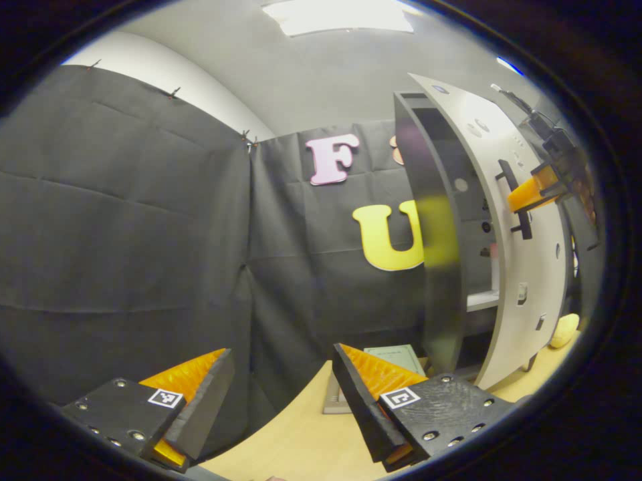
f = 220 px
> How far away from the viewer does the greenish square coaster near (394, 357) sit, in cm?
about 57.9 cm
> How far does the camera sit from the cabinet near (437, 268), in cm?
about 53.3 cm
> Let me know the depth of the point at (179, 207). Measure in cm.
about 64.5 cm
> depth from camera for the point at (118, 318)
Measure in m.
about 0.342 m
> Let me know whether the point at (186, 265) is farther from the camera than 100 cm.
no
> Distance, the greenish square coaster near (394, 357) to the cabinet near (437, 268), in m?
about 0.355 m
